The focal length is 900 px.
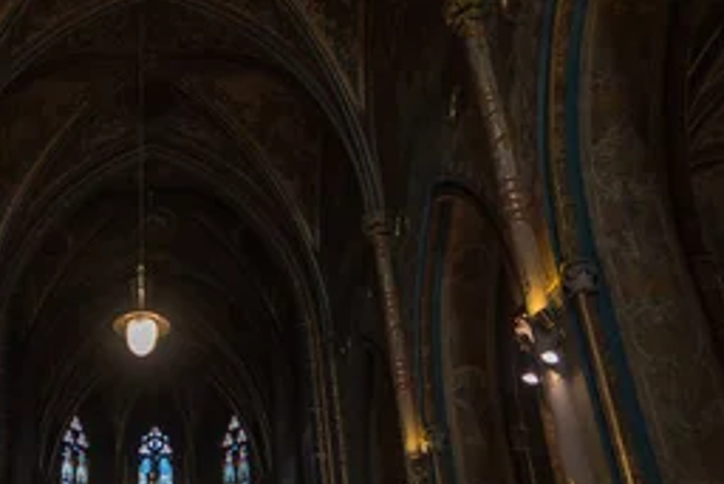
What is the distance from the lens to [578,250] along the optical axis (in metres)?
8.14

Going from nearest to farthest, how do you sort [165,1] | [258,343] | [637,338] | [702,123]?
1. [637,338]
2. [702,123]
3. [165,1]
4. [258,343]

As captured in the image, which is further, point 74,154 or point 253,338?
point 253,338

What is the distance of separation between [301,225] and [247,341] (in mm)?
8331

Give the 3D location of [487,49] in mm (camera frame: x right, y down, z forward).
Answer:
(1225, -1972, 9890)

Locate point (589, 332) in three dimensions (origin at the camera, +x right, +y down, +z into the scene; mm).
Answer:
(1760, 740, 7722)

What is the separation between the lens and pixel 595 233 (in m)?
8.28

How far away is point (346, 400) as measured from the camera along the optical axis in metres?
16.5

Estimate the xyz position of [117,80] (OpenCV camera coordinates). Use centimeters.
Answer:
(-482, -318, 1736)

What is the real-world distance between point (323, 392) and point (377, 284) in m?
3.32

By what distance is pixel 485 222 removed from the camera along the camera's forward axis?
11347 mm

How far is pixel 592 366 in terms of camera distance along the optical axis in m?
7.70

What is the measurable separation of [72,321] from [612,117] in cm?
1887

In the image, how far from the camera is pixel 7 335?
18.9 metres

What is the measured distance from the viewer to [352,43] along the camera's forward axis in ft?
49.3

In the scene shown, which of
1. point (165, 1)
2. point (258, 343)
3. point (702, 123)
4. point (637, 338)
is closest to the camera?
point (637, 338)

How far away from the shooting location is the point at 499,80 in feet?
32.1

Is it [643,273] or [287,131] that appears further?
[287,131]

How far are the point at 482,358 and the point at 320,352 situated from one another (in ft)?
18.7

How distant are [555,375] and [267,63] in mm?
9742

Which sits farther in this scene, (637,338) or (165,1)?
(165,1)

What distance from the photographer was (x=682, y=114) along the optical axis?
879 cm

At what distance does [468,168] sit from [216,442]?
21.9 m
